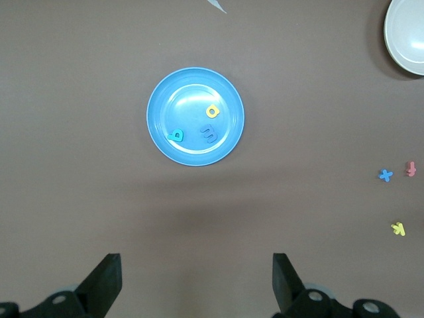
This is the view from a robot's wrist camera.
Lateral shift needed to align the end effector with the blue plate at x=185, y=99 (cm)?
4.9 cm to the left.
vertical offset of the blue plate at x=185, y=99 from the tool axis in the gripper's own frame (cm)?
15.8 cm up.
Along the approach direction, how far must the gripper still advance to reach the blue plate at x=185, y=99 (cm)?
Around 38.3 cm.
